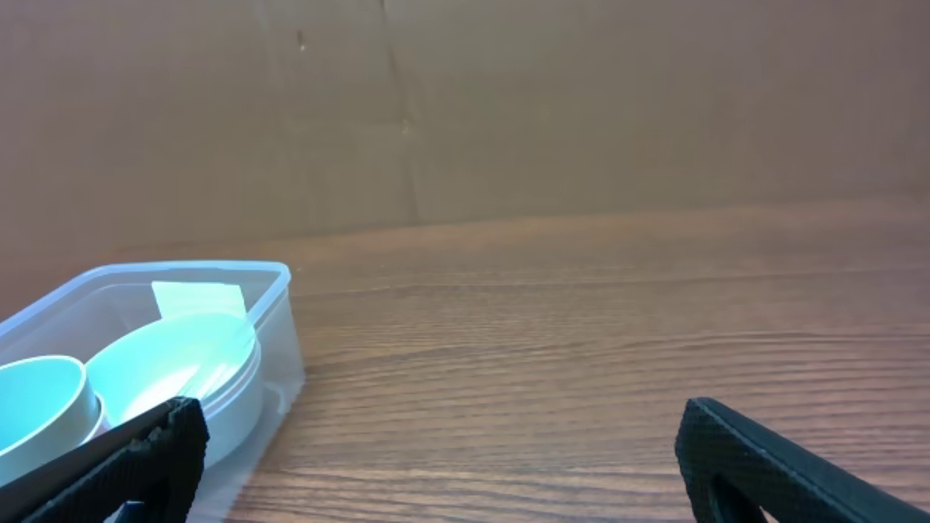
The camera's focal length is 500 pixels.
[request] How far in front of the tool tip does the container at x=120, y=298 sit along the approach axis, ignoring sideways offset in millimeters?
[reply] About 270 mm.
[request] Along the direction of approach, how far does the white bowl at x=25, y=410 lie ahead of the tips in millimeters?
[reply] About 116 mm.
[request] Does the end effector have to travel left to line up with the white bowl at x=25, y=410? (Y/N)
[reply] Y.
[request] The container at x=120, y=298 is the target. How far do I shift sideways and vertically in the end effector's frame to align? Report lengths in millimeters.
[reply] Left by 254 mm / down by 133 mm.
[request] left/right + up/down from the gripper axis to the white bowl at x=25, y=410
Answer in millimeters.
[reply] Left by 205 mm / down by 106 mm.
